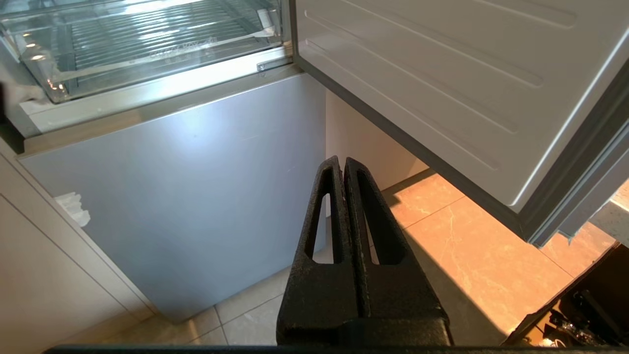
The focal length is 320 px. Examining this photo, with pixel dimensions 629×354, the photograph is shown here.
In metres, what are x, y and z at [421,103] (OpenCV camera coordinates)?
(0.145, -0.101, 0.423)

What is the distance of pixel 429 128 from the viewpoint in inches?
16.84

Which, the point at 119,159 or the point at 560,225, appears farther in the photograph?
the point at 119,159

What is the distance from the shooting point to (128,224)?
0.731 meters

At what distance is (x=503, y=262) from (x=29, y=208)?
4.903 ft

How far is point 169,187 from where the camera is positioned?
725mm

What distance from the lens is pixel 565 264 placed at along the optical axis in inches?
47.96

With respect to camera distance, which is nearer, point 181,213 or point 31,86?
point 31,86

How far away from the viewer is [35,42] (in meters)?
0.535

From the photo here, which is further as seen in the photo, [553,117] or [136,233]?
[136,233]

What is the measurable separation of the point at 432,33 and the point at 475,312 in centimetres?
107.6

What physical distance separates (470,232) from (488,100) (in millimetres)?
1157

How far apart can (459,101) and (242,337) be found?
103.7cm

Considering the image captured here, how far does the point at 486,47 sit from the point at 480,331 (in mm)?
1068

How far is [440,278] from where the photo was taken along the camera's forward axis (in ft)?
3.944

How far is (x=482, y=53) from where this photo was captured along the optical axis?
12.53 inches

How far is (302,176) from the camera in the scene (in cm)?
93.4

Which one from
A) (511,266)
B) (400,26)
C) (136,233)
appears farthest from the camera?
(511,266)

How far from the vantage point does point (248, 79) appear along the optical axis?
706 mm

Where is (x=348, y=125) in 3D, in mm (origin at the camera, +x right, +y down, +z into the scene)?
(102, -154, 925)

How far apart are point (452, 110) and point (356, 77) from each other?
19.9cm

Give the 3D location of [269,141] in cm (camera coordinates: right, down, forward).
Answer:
(-10.9, -9.0, 79.1)

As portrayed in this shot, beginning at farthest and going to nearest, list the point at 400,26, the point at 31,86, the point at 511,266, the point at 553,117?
the point at 511,266 → the point at 31,86 → the point at 400,26 → the point at 553,117
